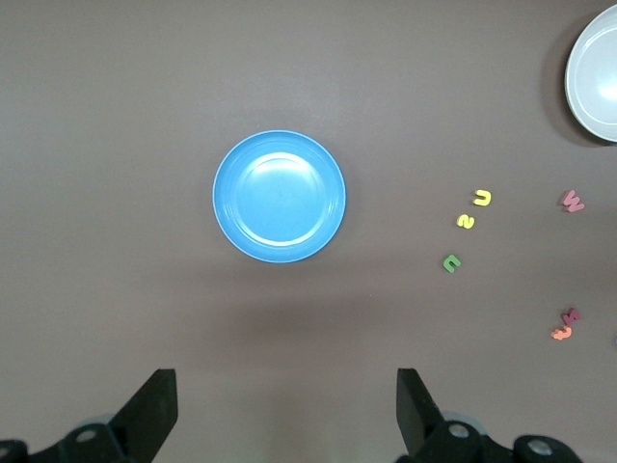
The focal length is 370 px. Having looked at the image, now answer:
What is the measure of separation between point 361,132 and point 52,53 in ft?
1.520

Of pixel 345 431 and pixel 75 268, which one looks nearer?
pixel 75 268

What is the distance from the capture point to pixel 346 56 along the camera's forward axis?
54.6 centimetres

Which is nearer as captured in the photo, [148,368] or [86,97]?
[86,97]

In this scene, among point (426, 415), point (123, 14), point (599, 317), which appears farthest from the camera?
point (599, 317)

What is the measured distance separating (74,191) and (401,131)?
508 millimetres

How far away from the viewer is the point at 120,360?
61.5 centimetres

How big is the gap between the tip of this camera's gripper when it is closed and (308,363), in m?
0.483

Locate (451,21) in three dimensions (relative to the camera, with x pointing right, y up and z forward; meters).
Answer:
(0.205, 0.313, 0.541)

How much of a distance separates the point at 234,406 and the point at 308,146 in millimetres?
449

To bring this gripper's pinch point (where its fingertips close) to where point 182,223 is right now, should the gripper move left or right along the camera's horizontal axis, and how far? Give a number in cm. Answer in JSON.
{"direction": "left", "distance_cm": 19.0}

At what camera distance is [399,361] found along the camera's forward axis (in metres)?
0.626

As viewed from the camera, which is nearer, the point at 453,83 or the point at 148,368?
the point at 453,83

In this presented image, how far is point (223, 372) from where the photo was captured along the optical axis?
622mm

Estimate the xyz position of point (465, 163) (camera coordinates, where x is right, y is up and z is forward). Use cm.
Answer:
(23.8, 11.2, 57.7)

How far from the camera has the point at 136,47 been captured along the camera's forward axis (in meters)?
0.538

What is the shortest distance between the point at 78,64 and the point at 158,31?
0.417 feet

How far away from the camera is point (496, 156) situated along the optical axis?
576 mm

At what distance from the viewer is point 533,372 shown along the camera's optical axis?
0.636m

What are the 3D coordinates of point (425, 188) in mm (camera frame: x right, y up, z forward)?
(178, 73, 581)

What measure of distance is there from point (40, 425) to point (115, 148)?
489 mm

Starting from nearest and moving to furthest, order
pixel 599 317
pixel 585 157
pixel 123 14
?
1. pixel 123 14
2. pixel 585 157
3. pixel 599 317

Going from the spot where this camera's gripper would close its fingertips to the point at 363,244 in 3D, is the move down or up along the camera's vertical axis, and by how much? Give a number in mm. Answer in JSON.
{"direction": "up", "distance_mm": 48}

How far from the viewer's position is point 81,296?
595 mm

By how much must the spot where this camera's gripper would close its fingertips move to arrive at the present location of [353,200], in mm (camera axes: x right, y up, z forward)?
(75, 117, 417)

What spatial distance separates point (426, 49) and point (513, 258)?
0.354m

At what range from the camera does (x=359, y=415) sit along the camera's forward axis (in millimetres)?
641
